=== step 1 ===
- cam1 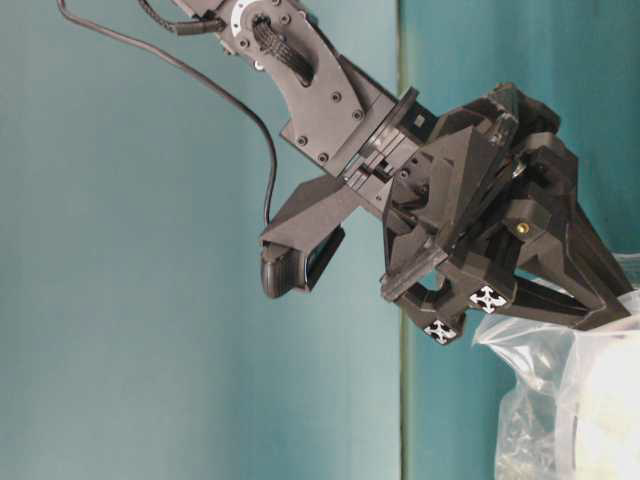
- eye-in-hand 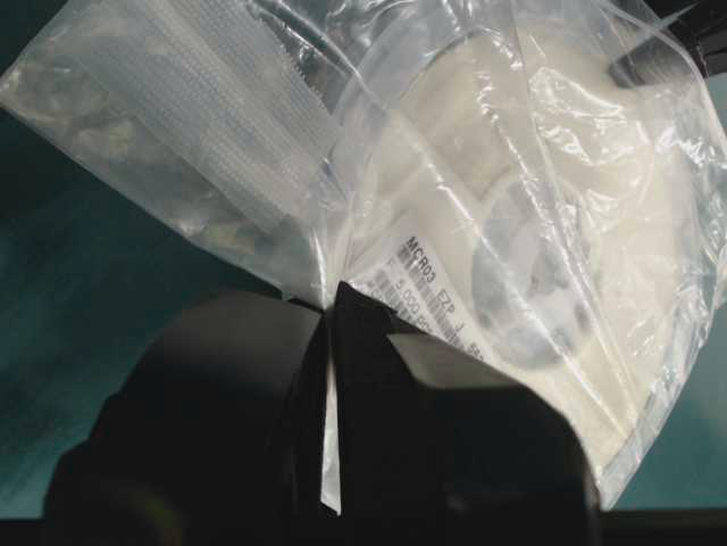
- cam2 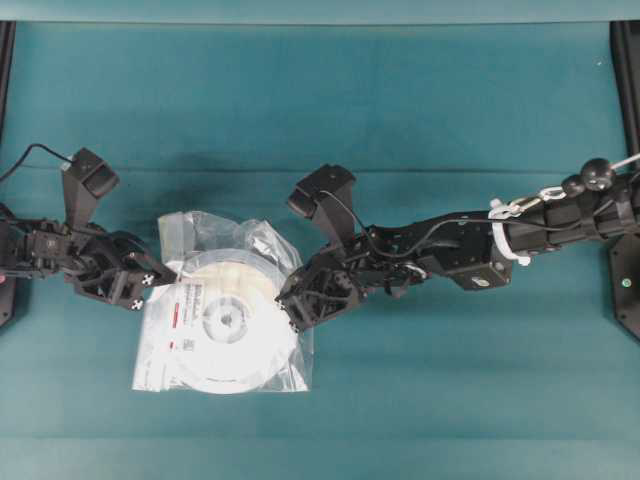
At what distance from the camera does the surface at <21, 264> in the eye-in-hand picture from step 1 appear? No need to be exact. 127mm
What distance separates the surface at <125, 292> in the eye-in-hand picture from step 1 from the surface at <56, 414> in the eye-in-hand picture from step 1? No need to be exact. 25mm
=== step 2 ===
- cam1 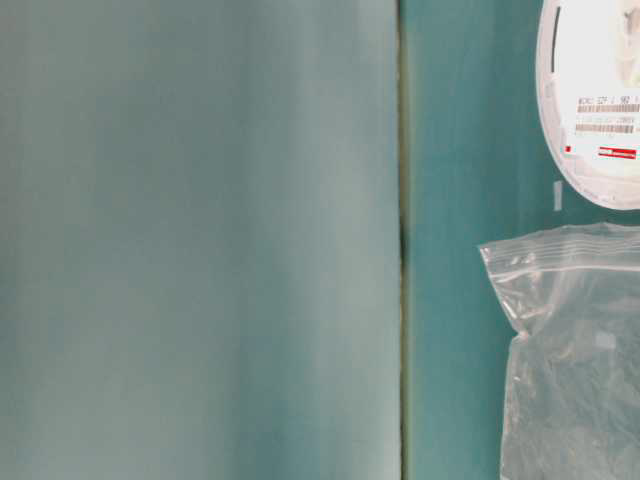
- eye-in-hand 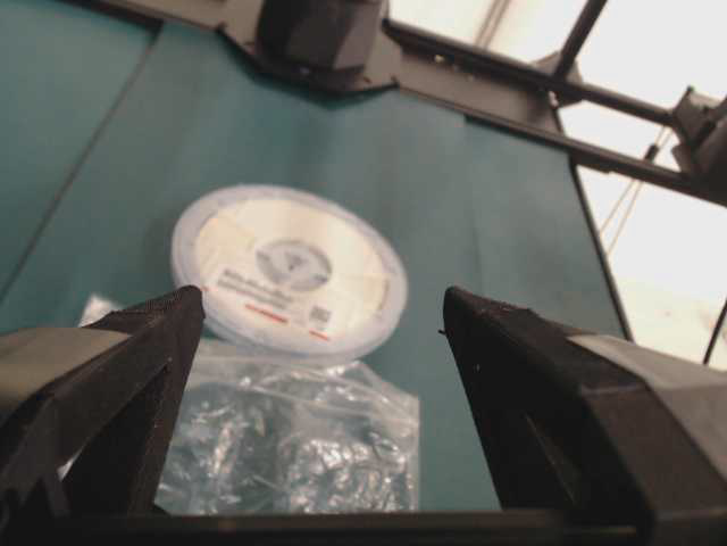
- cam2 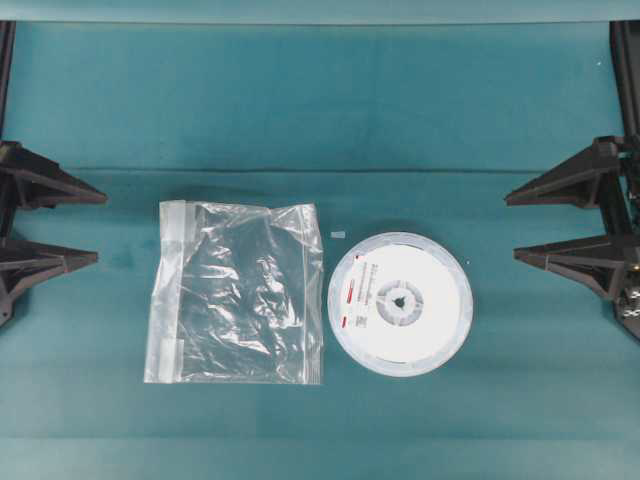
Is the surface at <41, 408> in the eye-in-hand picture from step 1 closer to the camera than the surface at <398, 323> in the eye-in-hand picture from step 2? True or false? True
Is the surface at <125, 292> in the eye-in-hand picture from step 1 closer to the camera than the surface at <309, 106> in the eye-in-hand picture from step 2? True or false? True
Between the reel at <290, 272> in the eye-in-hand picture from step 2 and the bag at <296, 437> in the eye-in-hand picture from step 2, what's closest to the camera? The bag
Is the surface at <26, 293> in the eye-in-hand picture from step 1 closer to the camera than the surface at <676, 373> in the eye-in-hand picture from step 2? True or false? False
